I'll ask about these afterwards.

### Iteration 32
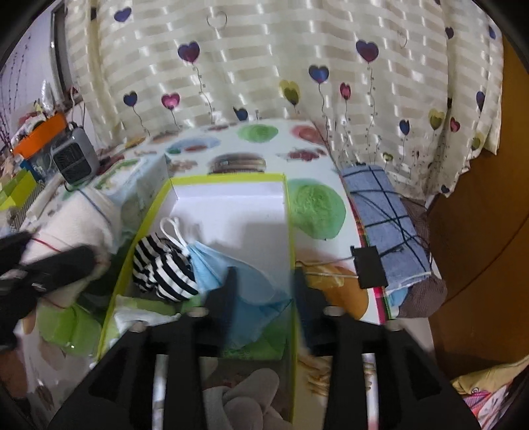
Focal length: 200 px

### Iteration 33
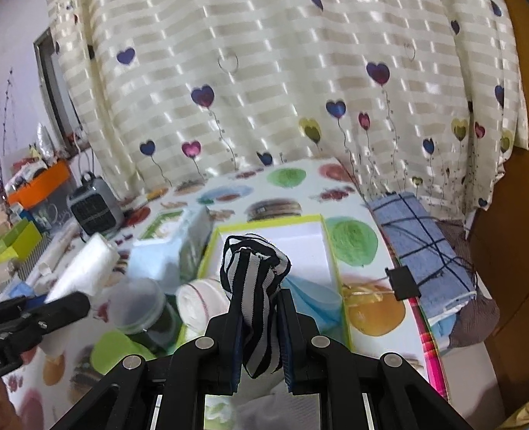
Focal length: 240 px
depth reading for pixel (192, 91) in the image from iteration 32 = 0.44 m
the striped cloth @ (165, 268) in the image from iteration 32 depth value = 0.14 m
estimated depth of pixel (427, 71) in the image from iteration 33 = 0.43 m
